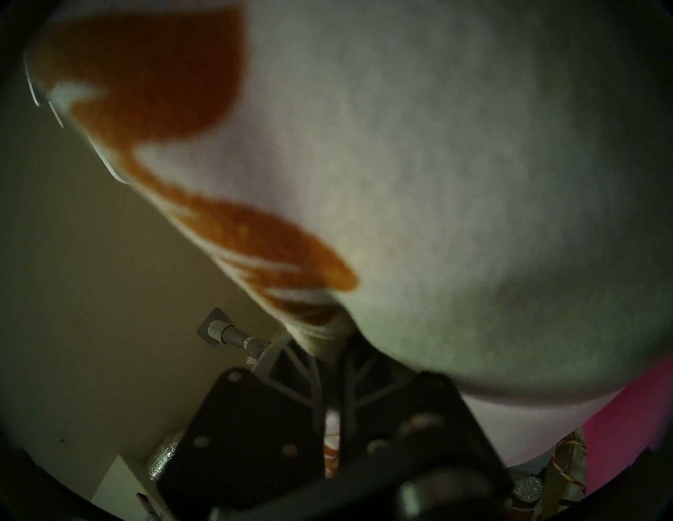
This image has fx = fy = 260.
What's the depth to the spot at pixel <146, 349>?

5.3 feet

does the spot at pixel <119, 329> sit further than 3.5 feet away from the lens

Yes

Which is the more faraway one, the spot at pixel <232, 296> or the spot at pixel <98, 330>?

The spot at pixel <232, 296>

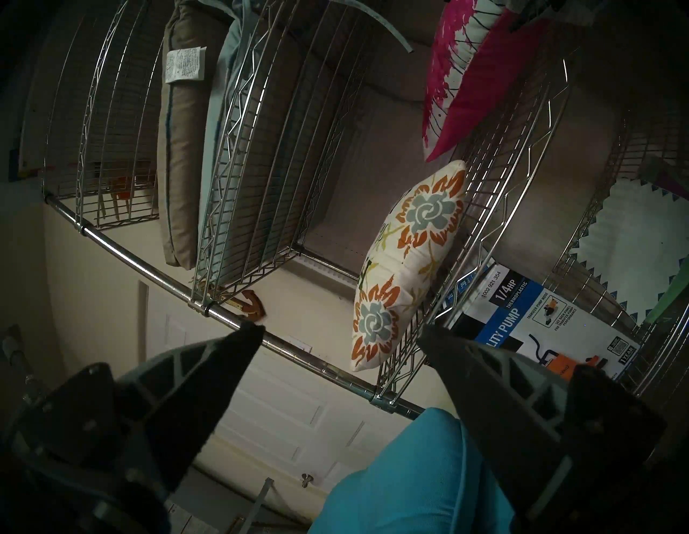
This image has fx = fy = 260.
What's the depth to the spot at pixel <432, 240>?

1.2 feet

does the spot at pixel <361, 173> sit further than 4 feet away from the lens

No

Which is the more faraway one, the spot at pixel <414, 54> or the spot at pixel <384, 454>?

The spot at pixel <414, 54>

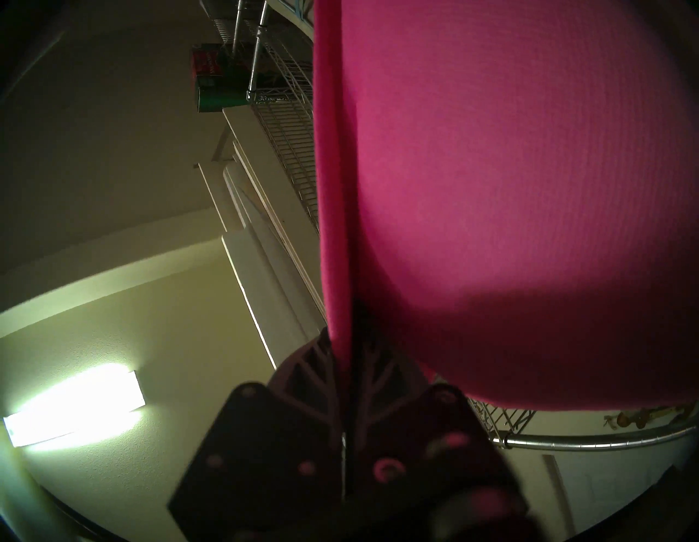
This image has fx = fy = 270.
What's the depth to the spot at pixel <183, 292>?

5.6 feet

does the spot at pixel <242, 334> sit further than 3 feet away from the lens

Yes

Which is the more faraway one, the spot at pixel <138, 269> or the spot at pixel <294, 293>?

The spot at pixel <138, 269>

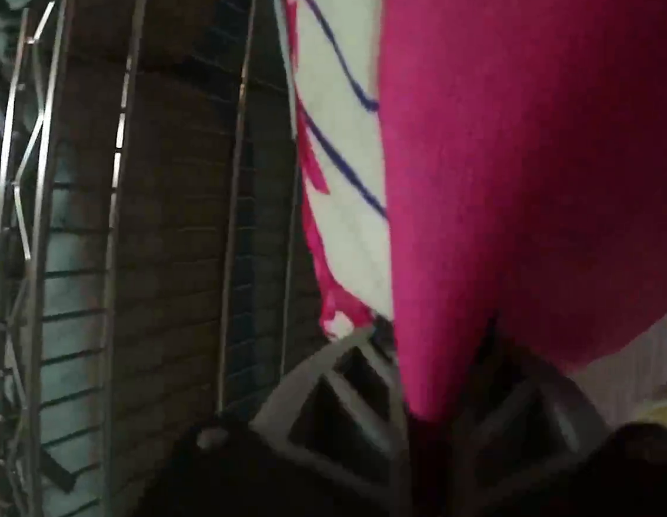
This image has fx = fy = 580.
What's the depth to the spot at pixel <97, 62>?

0.9 feet

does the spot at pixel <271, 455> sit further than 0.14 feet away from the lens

Yes

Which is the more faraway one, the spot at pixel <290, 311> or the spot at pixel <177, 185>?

The spot at pixel <290, 311>

